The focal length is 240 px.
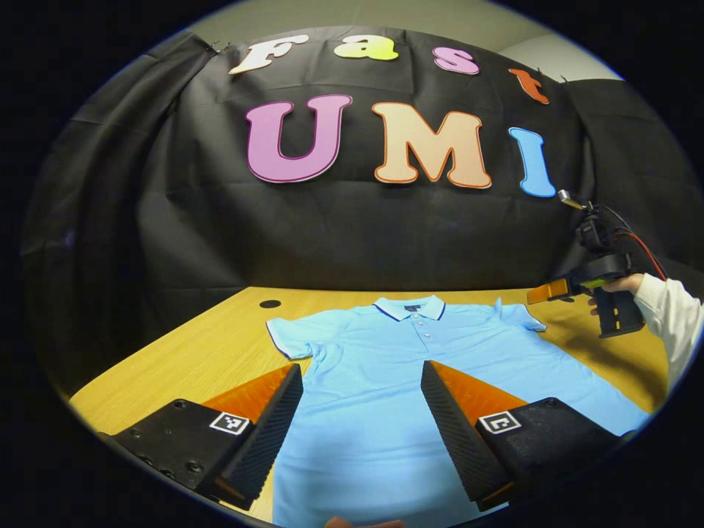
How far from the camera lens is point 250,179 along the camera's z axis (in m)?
0.577

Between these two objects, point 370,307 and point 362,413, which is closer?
point 362,413

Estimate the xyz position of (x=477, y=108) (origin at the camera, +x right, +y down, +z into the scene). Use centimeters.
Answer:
(37.4, -55.2, 49.4)

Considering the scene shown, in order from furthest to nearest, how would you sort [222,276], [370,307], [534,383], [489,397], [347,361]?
[222,276] → [370,307] → [347,361] → [534,383] → [489,397]

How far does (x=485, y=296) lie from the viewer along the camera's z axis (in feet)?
1.791

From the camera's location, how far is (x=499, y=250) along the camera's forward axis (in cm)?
57.3

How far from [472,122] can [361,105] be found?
1.085 ft

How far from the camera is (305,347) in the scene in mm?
334

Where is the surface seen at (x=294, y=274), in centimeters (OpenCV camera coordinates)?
(-16.0, 3.3, 63.5)

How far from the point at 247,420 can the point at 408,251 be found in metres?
0.574

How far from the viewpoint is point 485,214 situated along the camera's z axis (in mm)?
558

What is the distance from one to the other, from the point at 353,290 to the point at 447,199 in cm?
37.9

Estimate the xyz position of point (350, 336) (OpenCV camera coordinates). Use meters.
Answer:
(-0.003, 0.141, 0.383)

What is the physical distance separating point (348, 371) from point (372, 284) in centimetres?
36.0

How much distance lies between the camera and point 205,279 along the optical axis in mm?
614

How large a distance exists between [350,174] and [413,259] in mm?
302

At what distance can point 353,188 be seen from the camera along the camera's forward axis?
1.895 feet

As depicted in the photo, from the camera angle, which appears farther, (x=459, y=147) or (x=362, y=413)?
(x=459, y=147)

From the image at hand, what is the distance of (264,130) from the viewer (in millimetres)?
541

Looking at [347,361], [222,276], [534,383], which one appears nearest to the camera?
[534,383]

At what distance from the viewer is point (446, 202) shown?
565mm

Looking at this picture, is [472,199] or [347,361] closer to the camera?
[347,361]

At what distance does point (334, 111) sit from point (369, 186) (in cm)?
27.7
